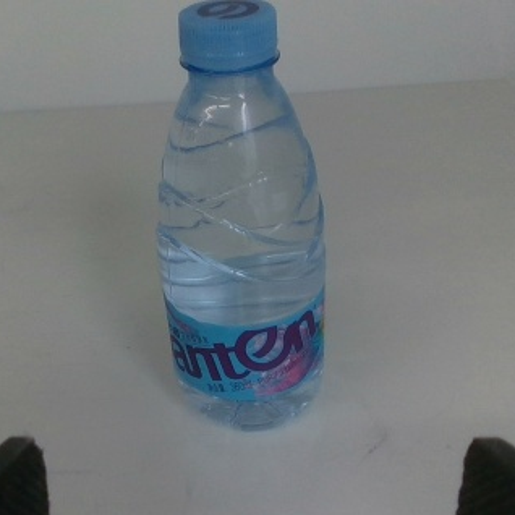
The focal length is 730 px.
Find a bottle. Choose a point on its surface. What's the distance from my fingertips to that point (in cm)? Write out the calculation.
Where the fingertips would meet: pixel (255, 486), depth ≈ 11.9 cm
Bottle: pixel (238, 193), depth ≈ 25.1 cm
Ahead = object depth - fingertip depth = 25.1 - 11.9 = 13.2 cm
Right of the fingertips ≈ 0.2 cm
Down from the fingertips ≈ -6.5 cm
Distance = sqrt(ahead^2 + right^2 + down^2) = sqrt(13.2^2 + 0.2^2 + (-6.5)^2) = 14.7 cm
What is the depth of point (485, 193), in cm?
46.9
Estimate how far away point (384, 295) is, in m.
0.390
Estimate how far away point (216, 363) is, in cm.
28.9
